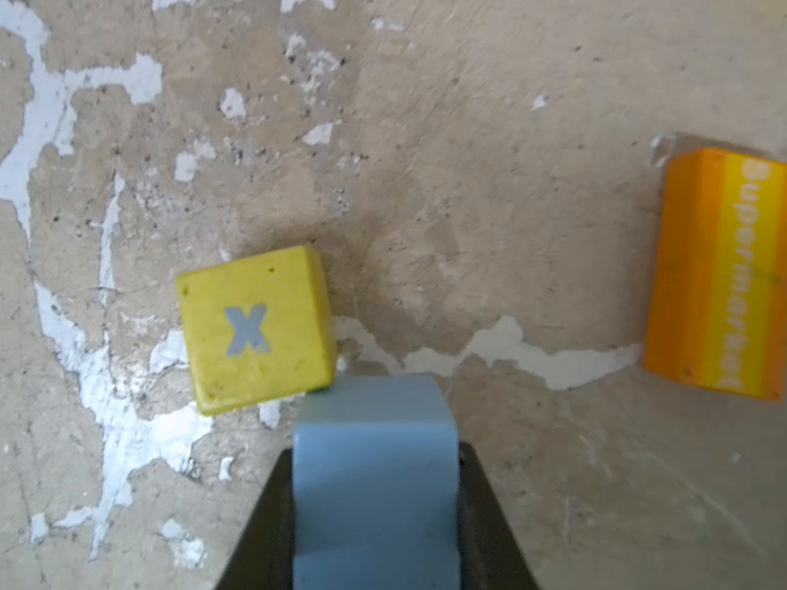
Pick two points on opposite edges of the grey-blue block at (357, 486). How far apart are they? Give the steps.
True span ≈ 3.0 cm
Edges: (293, 487), (458, 485)
Span in pixels = √((458 - 293)² + (487 - 485)²) = 165 px
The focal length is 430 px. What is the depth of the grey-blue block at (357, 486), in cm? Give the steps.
Depth = focal length × true span / span in pixels = 430 × 3.0 / 165 = 7.8 cm
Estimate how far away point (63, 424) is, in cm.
11.9
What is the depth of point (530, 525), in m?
0.119
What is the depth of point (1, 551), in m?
0.117
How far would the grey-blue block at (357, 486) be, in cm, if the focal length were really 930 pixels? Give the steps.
Depth = focal length × true span / span in pixels = 930 × 3.0 / 165 = 16.9 cm
